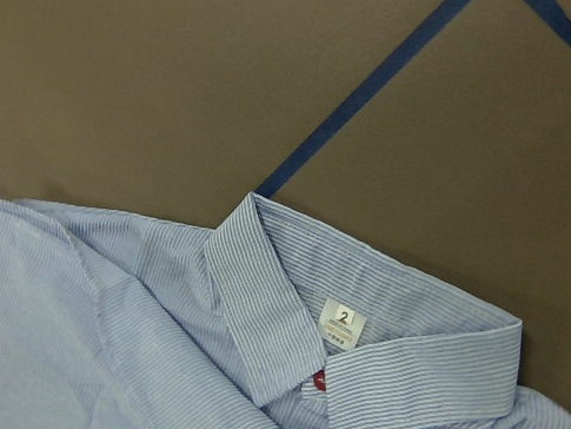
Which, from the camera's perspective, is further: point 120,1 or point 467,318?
point 120,1

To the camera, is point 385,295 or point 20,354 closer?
point 385,295

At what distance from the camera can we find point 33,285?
37.8 centimetres

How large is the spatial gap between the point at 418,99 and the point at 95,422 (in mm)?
289

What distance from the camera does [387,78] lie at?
294 mm

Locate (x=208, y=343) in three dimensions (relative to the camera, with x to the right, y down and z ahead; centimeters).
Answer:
(-4.6, 7.8, 32.7)

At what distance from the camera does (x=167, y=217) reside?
349 mm

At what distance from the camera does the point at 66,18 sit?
0.380 metres

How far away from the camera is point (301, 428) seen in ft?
0.979

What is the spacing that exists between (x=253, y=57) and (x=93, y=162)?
13.4 cm

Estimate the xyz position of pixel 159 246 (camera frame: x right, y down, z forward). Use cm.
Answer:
(-7.8, 2.0, 33.8)

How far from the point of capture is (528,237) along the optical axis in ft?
0.879

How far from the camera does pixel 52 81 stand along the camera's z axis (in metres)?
0.387

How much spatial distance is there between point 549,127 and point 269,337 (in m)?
0.183

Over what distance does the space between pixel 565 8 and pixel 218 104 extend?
191 millimetres

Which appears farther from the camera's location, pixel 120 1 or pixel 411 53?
pixel 120 1

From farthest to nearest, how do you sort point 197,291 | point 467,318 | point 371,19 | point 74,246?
point 74,246, point 197,291, point 371,19, point 467,318

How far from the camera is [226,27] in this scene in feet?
1.082

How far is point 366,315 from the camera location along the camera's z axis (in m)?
0.291

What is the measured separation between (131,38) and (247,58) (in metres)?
0.086

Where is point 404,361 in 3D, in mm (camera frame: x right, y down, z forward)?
(61, 75, 276)

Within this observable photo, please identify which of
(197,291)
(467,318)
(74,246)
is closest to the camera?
(467,318)

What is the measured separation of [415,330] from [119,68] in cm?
24.8
